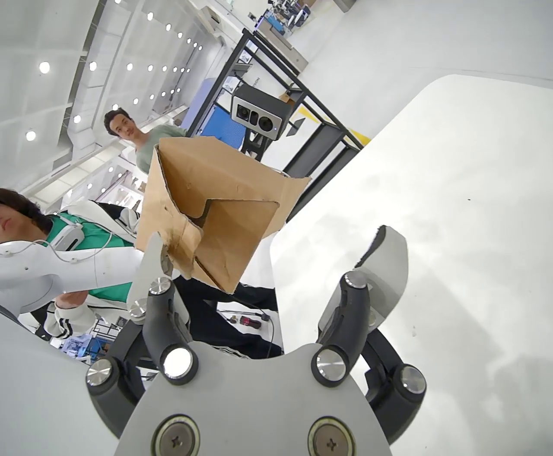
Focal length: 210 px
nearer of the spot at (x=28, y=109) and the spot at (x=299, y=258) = The spot at (x=299, y=258)
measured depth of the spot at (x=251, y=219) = 13.2 centimetres
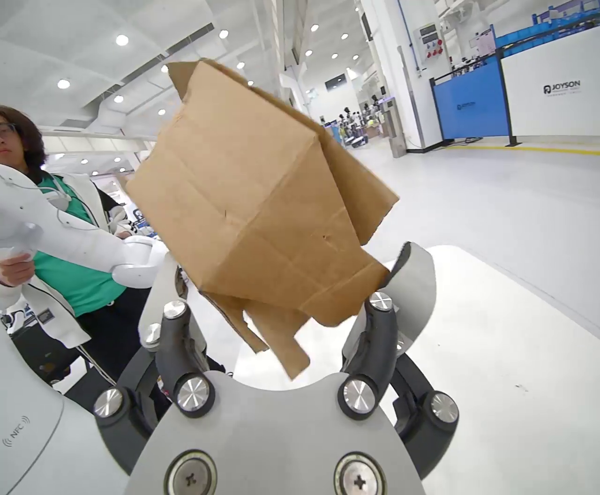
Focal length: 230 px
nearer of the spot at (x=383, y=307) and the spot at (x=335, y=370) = The spot at (x=383, y=307)
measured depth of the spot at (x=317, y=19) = 430.0 centimetres
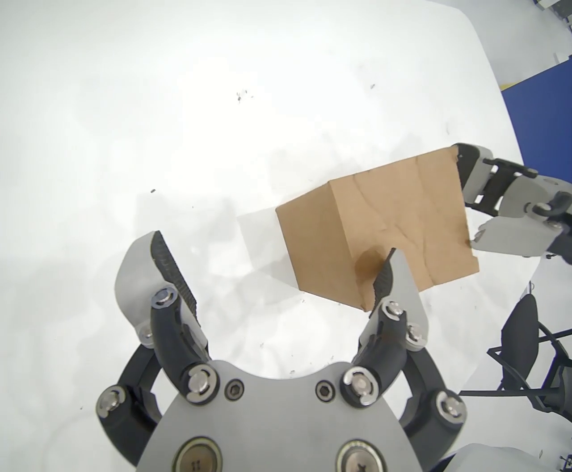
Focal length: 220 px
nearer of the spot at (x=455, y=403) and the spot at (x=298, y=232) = The spot at (x=455, y=403)
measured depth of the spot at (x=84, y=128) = 13.9 centimetres
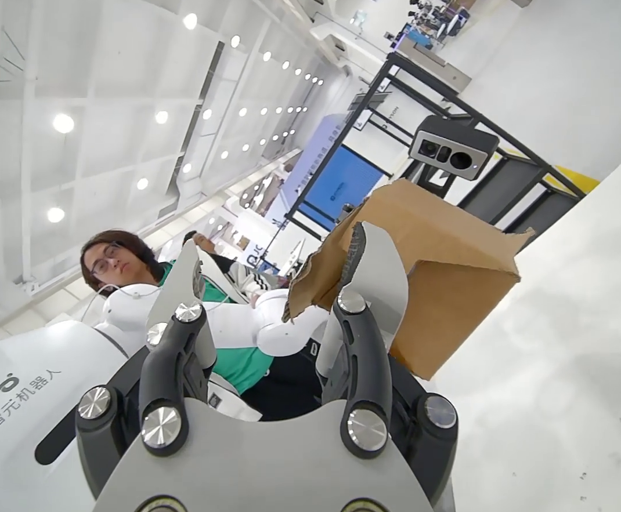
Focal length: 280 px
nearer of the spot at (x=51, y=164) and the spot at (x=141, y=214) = The spot at (x=51, y=164)
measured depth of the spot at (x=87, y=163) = 281.7 centimetres
